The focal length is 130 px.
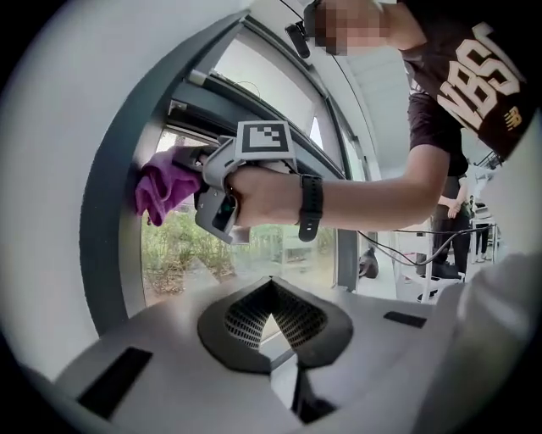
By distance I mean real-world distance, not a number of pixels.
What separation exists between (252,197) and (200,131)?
236 millimetres

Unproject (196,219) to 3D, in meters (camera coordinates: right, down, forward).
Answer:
(-0.087, 0.004, 0.140)

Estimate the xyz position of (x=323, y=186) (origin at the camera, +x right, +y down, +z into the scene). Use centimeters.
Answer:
(5.9, -3.2, 13.2)

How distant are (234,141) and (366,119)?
8.800ft

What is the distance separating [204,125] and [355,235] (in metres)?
0.82

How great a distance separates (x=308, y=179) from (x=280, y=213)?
4.9 cm

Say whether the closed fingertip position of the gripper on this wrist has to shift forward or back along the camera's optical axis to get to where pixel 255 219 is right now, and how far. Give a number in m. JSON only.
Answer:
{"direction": "forward", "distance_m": 0.038}

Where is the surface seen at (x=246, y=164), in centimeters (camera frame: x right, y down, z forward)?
(-2.7, -5.7, 13.7)

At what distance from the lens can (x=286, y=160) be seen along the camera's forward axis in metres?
0.14

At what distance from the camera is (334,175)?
57.4 centimetres

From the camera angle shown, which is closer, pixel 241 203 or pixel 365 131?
pixel 241 203

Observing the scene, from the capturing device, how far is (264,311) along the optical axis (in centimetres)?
9.1

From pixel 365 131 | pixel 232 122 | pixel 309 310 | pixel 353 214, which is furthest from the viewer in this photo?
pixel 365 131

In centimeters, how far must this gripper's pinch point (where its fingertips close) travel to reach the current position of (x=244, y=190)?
9.3

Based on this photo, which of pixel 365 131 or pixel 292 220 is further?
pixel 365 131

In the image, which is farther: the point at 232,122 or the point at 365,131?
the point at 365,131

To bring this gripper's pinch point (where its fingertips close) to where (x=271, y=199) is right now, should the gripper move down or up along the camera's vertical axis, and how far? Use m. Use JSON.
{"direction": "up", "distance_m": 0.070}

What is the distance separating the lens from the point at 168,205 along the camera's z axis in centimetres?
16.5

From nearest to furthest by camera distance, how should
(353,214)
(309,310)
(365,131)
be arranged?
(309,310)
(353,214)
(365,131)

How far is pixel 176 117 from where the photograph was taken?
18.6 centimetres

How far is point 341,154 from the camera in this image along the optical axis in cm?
69.8

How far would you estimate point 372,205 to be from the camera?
0.399ft

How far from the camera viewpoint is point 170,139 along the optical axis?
0.690 feet

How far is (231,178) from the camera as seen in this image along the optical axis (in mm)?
136

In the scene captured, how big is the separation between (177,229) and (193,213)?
0.165ft

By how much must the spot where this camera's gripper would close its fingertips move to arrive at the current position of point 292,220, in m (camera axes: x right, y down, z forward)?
(0.017, -0.047, 0.028)

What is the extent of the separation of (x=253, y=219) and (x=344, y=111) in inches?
94.10
